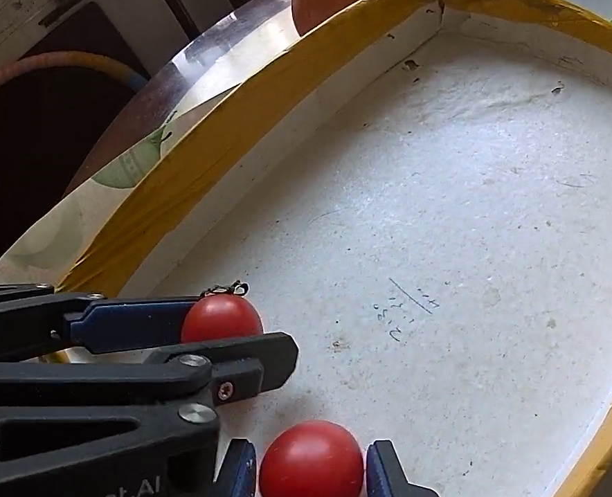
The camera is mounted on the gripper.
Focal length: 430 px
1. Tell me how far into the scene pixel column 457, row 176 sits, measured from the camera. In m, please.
0.177 m
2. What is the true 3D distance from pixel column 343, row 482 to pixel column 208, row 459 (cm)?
4.4 cm
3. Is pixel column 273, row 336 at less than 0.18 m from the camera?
yes
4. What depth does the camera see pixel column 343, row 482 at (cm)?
9.7 cm
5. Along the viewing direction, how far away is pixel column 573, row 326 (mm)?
123 mm
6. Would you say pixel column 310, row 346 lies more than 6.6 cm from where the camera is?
yes
